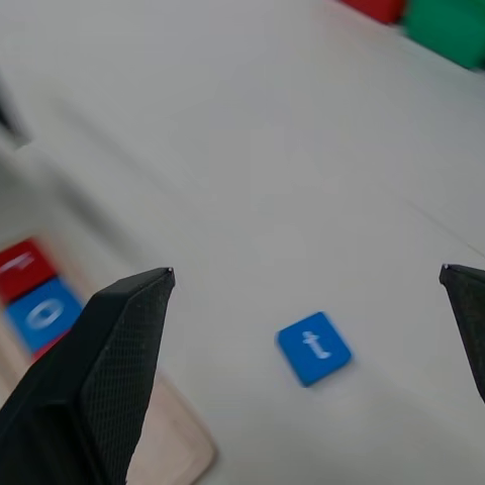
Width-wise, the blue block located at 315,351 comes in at 0.030 meters.
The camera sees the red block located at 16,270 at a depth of 0.201 meters.
